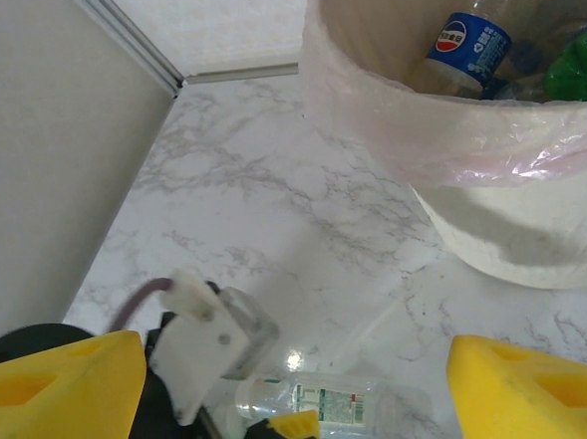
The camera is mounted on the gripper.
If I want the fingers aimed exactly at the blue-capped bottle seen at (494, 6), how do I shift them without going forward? right: 16.1 centimeters, up: 8.6 centimeters
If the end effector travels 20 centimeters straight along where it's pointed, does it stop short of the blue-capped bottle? yep
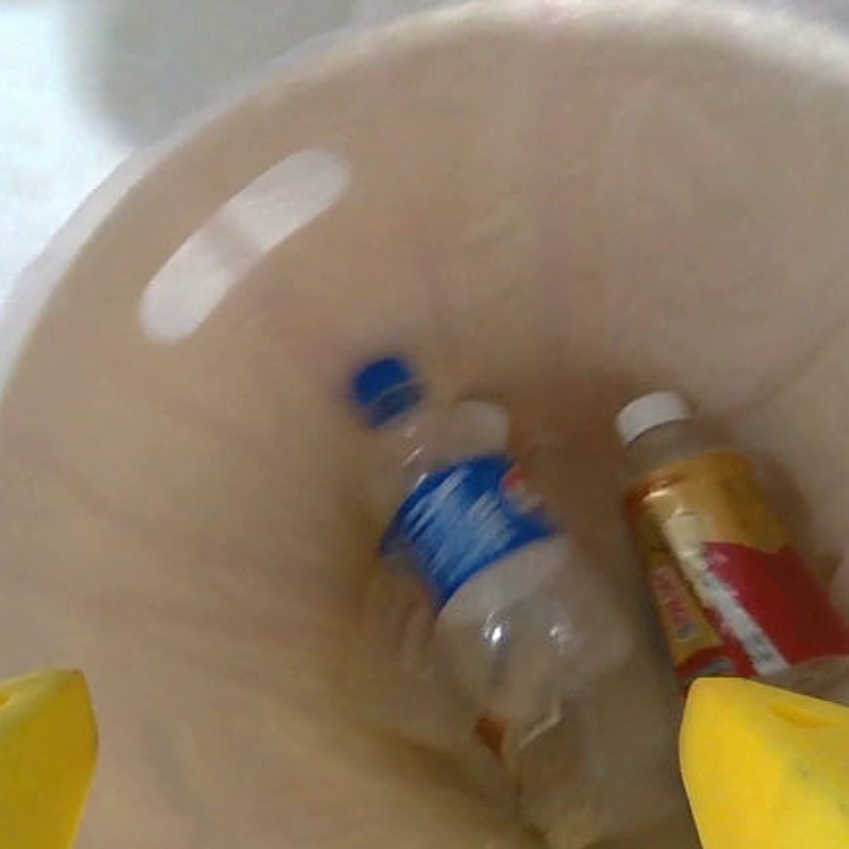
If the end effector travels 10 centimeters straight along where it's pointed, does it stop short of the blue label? yep
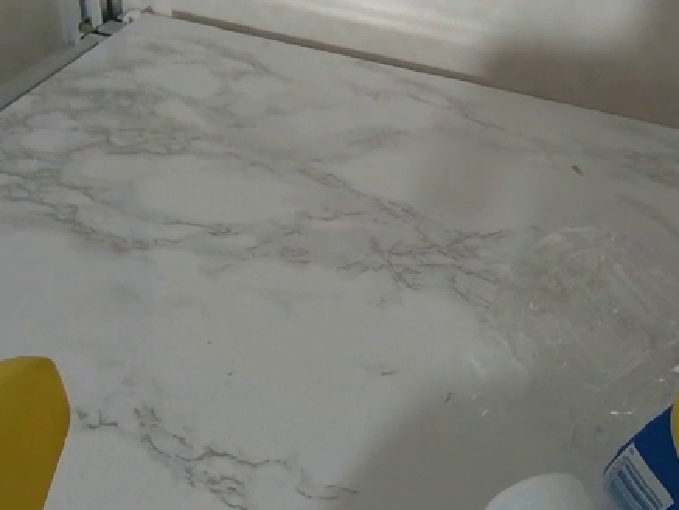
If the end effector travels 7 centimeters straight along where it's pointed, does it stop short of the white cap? nope
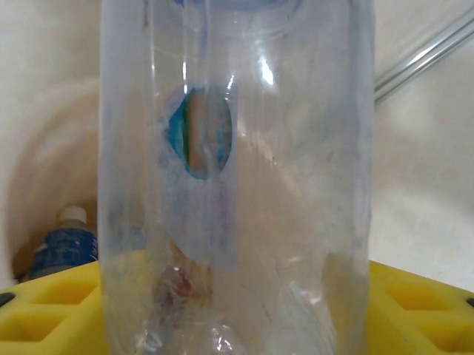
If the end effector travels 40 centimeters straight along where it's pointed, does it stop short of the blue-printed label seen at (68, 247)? nope
